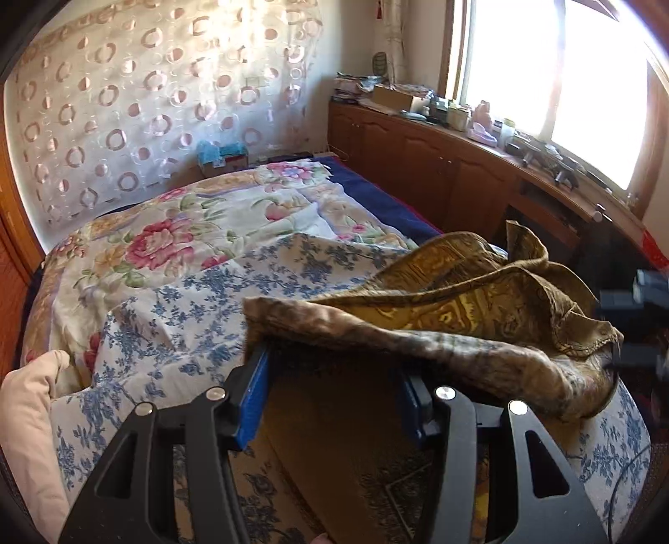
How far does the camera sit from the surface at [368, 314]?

15.3cm.

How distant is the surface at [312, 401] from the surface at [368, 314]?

6.1cm.

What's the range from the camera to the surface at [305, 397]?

12.1cm.

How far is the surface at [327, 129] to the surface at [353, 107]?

38.7cm.

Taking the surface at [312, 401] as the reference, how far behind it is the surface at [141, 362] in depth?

20.5cm.

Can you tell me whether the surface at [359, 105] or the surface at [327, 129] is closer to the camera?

The surface at [359, 105].

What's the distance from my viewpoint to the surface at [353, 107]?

153.1cm.

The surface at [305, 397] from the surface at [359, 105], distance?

189.4cm.

